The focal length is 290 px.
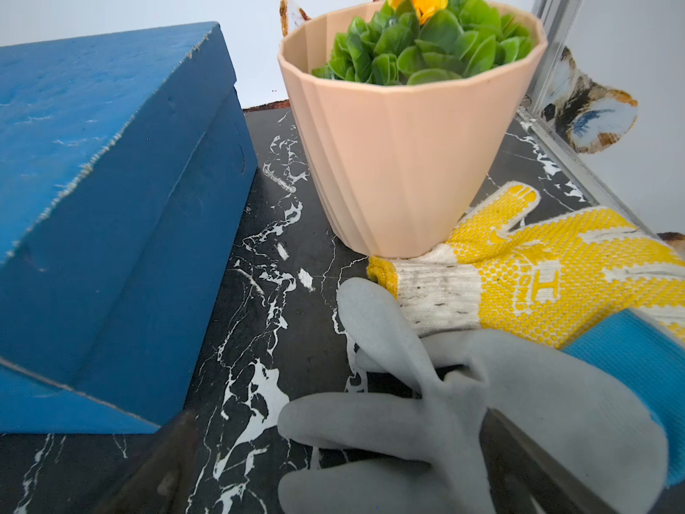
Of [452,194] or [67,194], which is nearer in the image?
[67,194]

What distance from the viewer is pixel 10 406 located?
114 mm

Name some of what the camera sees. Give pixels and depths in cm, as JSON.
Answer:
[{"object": "pink flowerpot", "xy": [399, 146], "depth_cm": 13.3}, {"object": "yellow-dotted work glove", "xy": [564, 267], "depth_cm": 18.1}]

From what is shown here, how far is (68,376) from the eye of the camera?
0.323 ft

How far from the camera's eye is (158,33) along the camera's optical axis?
216 mm

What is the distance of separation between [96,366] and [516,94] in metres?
0.209

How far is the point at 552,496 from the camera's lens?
6.8 cm

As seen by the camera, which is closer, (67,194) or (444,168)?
(67,194)

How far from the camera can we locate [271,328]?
19.0 centimetres

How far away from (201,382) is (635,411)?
0.223m

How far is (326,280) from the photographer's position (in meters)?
0.210

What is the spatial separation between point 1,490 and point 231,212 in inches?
7.67

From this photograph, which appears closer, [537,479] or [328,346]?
[537,479]

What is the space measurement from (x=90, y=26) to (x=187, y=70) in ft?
1.056

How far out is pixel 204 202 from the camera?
198mm

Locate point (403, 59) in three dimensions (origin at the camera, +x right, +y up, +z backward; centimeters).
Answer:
(3.0, 9.1, -14.3)

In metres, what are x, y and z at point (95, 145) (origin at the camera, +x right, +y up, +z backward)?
(-0.104, 0.044, -0.120)

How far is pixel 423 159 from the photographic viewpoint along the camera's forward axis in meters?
0.139
